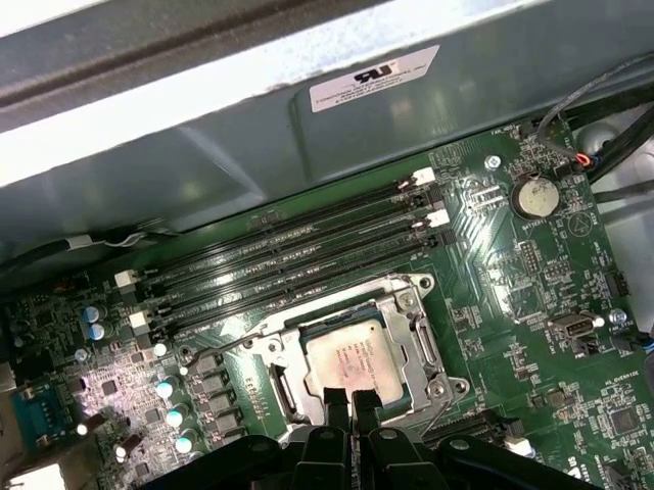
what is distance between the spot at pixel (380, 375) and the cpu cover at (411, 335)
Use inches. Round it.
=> 1 in
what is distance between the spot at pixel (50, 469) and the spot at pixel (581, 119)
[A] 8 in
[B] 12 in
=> B
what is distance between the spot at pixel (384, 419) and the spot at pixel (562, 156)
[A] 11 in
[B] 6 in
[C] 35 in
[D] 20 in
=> B
